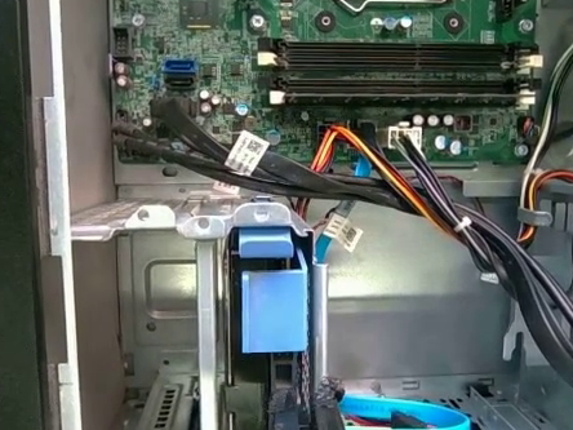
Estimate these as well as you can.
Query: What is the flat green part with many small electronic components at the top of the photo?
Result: A circuit board (motherboard)
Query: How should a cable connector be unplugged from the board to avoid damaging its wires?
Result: Grip the connector, not the wires
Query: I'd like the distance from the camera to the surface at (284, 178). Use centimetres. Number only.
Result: 23.5
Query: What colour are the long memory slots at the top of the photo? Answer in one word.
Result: Black
